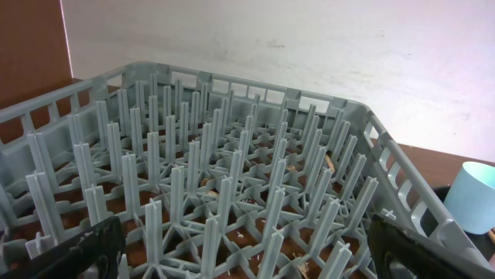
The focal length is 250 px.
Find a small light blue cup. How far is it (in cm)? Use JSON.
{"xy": [469, 200], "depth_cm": 34.2}
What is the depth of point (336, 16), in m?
0.506
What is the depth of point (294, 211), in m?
0.340
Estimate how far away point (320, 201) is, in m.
0.304
